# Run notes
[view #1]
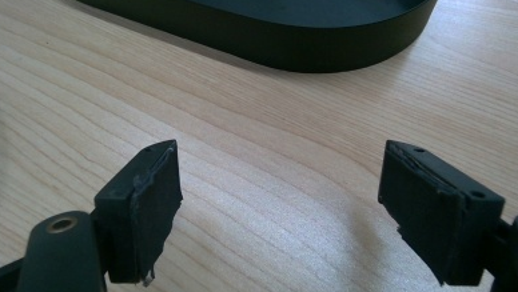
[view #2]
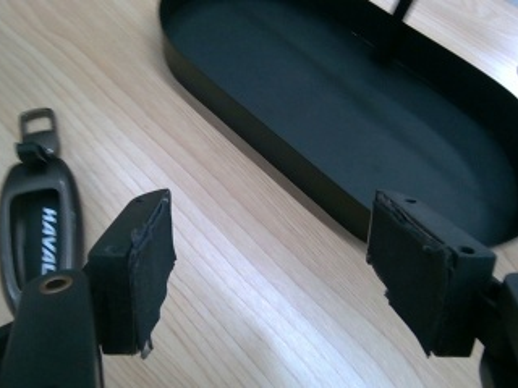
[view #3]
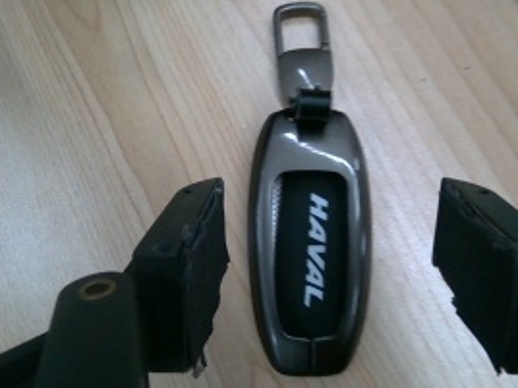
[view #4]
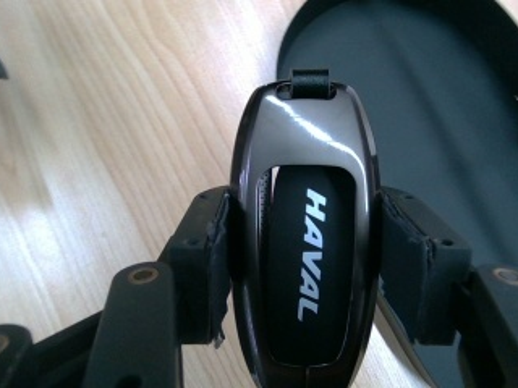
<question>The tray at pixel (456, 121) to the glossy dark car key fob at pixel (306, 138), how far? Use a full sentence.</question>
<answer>Between the tray at pixel (456, 121) and the glossy dark car key fob at pixel (306, 138), the distance is 0.186 m.</answer>
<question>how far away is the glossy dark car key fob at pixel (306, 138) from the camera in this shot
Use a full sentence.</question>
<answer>The glossy dark car key fob at pixel (306, 138) has a depth from the camera of 0.087 m.</answer>
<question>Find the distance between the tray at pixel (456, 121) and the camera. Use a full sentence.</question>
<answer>Looking through the camera, the tray at pixel (456, 121) is about 0.225 m away.</answer>
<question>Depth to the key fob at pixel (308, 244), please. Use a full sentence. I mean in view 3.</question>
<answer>From where the picture was taken, the key fob at pixel (308, 244) is about 0.143 m away.</answer>
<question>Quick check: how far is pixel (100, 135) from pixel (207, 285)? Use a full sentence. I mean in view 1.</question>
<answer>Between pixel (100, 135) and pixel (207, 285), the distance is 0.093 m.</answer>
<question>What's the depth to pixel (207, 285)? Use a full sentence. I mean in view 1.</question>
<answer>From the lens, pixel (207, 285) is about 0.109 m away.</answer>
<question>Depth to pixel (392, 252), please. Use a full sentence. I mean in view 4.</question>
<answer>The distance from the camera to pixel (392, 252) is 0.082 m.</answer>
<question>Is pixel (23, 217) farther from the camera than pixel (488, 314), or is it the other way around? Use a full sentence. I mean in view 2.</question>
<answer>Comparing pixel (488, 314) and pixel (23, 217), the more distant object is pixel (23, 217).</answer>
